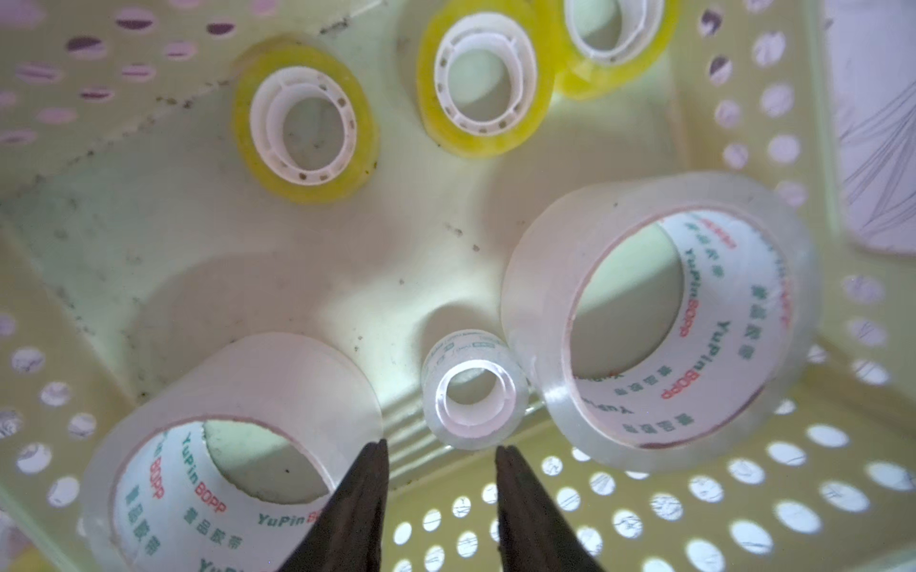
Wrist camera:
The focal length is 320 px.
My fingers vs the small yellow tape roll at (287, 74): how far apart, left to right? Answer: 52 mm to the left
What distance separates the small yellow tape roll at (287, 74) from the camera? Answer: 109 mm
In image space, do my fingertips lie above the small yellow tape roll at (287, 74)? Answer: no
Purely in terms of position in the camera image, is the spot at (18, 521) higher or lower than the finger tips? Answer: lower
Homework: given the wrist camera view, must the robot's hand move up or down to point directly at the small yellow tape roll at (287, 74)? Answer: up
